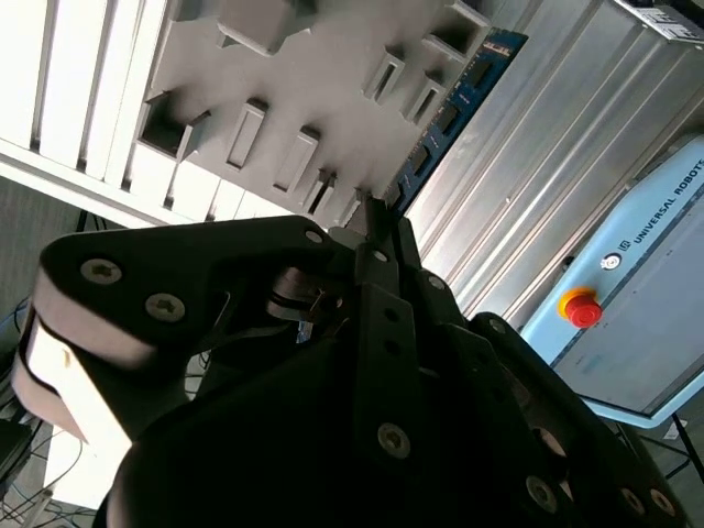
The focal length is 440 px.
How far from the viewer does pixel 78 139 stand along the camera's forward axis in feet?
1.217

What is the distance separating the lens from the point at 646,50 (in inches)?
12.93

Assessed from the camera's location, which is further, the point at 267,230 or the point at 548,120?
the point at 548,120

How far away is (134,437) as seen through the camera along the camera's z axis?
0.066m

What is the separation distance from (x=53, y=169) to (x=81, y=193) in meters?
0.029

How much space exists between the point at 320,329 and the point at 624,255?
36.1 centimetres

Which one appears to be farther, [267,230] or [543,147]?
[543,147]

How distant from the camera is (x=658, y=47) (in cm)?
32.8

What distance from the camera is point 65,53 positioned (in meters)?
0.335

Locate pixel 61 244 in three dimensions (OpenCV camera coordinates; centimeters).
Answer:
(-5.2, -0.3, 7.7)

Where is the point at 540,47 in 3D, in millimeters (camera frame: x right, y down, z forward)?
(145, -162, 328)

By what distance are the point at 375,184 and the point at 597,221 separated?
0.694 ft

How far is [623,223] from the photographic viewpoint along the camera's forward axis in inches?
14.26

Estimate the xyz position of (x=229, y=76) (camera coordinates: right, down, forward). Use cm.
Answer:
(-9.4, -14.3, 33.6)

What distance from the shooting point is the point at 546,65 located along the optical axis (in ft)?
1.098

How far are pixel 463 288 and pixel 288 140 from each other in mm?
227

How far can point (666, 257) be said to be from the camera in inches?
15.27

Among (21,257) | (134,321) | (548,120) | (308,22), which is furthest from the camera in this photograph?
(21,257)

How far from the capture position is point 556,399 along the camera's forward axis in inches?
4.10

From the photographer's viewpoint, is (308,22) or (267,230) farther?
(308,22)

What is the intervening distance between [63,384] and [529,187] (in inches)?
15.16

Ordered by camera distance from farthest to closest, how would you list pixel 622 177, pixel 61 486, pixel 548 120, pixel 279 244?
pixel 61 486
pixel 622 177
pixel 548 120
pixel 279 244

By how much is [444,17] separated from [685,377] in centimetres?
46.7
